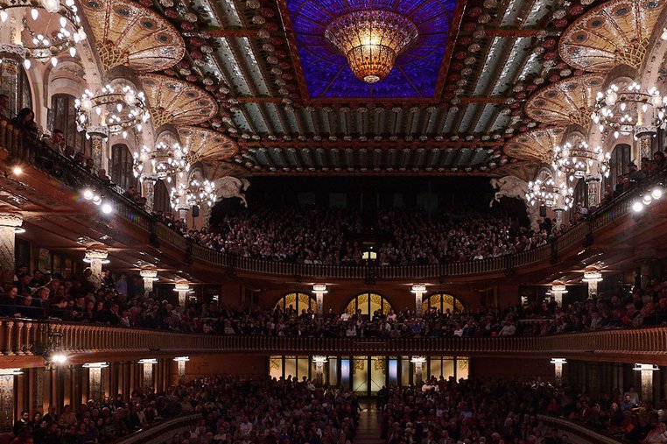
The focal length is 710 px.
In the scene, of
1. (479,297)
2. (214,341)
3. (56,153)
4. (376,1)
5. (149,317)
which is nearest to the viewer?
(56,153)

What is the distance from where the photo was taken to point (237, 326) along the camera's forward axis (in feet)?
93.4

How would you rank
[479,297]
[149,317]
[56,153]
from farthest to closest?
1. [479,297]
2. [149,317]
3. [56,153]

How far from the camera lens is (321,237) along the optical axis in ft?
114

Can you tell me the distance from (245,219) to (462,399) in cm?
1675

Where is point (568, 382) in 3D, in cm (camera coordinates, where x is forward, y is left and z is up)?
(2849, -969, -660)

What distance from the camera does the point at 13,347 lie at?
1177 centimetres

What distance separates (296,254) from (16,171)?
22035 millimetres

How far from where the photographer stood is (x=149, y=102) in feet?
74.1

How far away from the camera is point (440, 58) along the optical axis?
769 inches

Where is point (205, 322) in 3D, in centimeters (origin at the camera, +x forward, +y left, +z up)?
(2690, 482, -381)

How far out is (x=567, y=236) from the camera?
2212 cm

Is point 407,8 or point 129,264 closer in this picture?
point 407,8

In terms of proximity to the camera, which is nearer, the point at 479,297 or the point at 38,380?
the point at 38,380

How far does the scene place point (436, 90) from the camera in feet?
70.5

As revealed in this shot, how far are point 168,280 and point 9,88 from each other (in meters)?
14.0

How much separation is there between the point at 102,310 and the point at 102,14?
7016mm

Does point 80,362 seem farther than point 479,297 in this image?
No

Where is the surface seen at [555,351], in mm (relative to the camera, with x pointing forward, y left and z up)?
(22443, -7181, -4188)

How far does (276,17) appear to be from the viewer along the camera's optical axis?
57.0ft

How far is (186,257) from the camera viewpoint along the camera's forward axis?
2501 centimetres

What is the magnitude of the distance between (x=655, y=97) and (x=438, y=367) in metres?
22.7

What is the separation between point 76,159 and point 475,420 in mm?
11809
